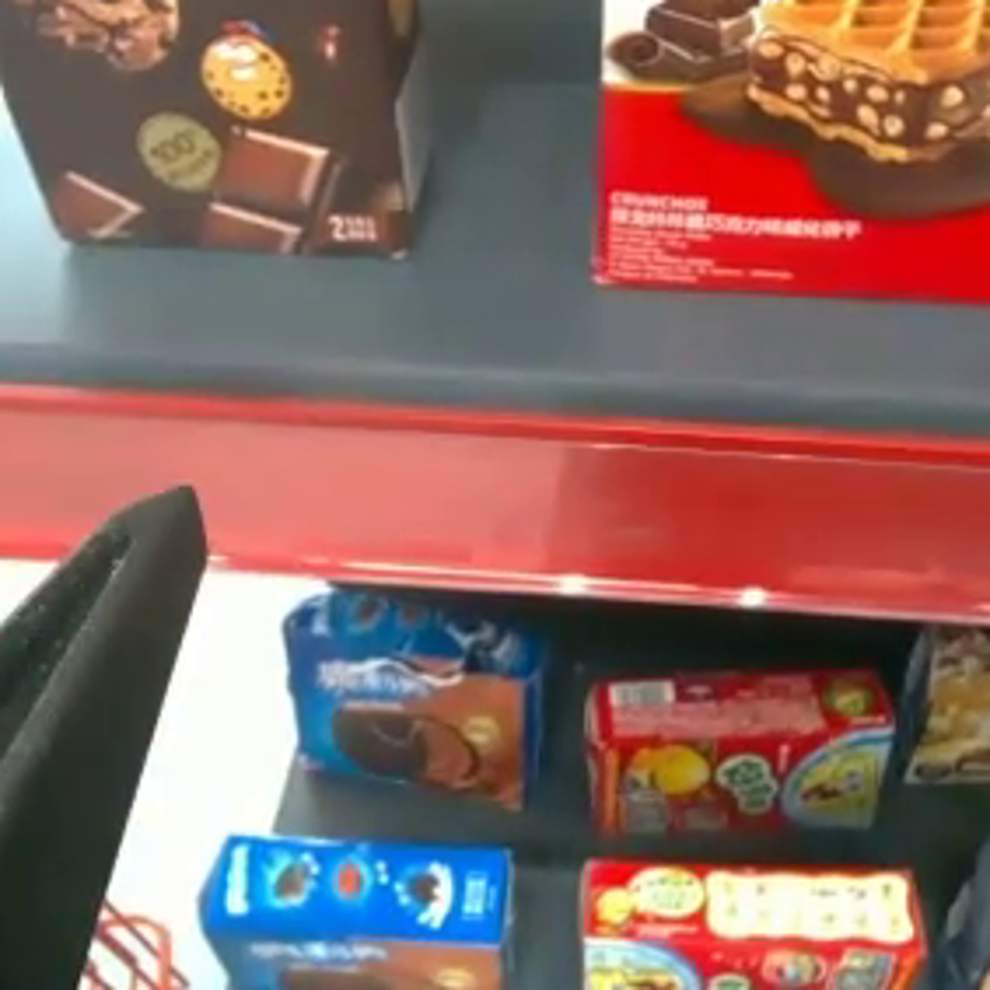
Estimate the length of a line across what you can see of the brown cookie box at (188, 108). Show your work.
Physical size ≈ 8.7 cm
Opposite edges: (12, 108), (397, 108)
Apparent size = 397 − 12 = 385 px
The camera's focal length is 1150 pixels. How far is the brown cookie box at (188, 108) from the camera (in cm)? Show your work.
Distance from the camera = focal length × physical size / apparent size = 1150 × 8.7 / 385 = 26.0 cm
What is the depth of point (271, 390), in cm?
24.5
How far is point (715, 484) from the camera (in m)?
0.243
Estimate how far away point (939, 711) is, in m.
0.581
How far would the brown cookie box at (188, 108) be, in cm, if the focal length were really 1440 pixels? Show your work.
Distance from the camera = focal length × physical size / apparent size = 1440 × 8.7 / 385 = 32.5 cm
